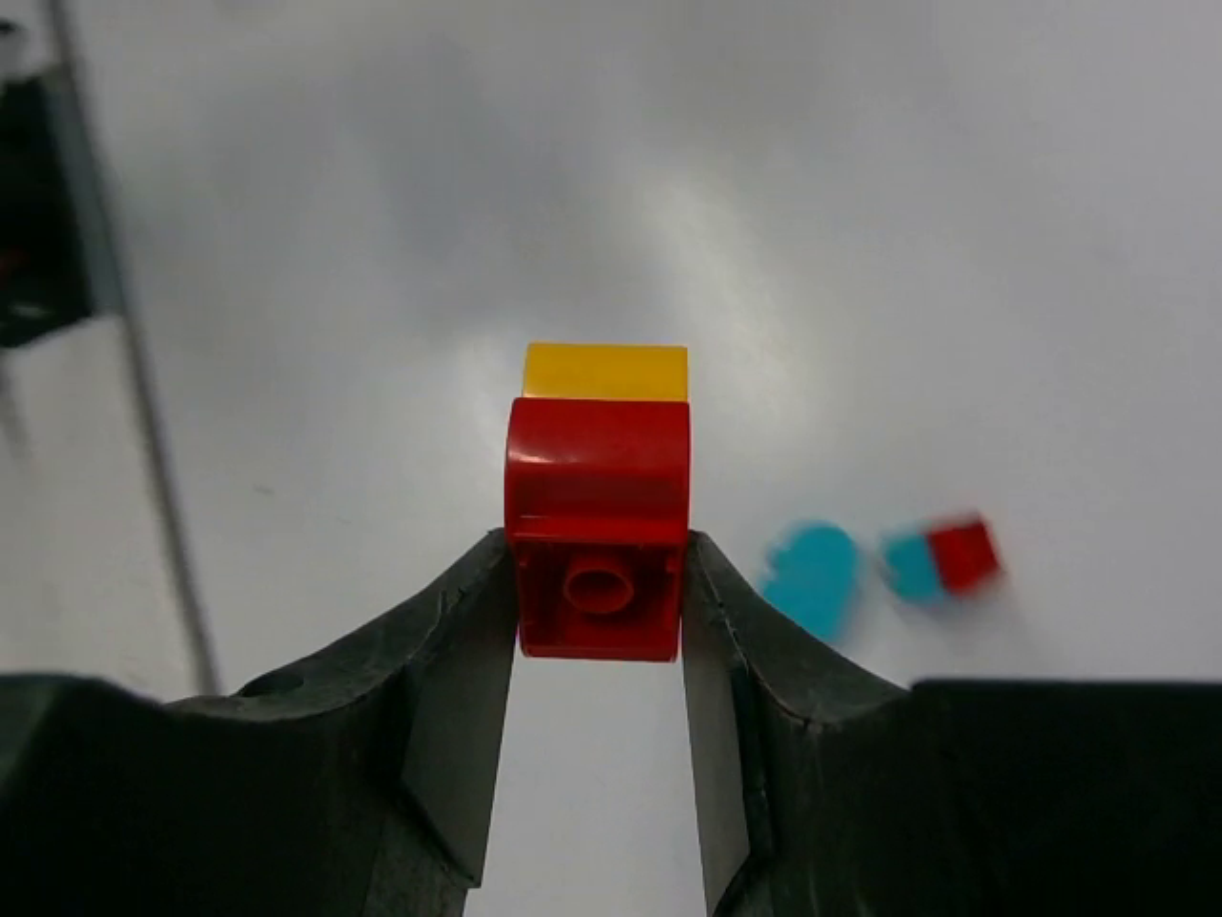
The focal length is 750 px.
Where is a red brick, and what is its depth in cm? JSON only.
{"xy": [596, 535], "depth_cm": 13.0}
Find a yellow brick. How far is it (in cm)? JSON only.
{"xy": [606, 371], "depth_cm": 14.3}
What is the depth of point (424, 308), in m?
0.458
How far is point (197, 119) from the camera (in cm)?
51.9
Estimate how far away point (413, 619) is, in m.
0.097
